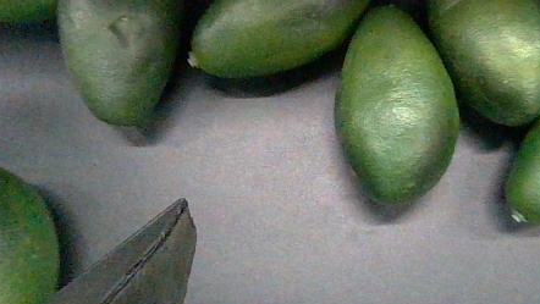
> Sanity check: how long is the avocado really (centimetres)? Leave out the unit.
8
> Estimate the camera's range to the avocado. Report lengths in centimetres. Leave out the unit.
20
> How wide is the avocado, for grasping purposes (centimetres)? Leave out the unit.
5
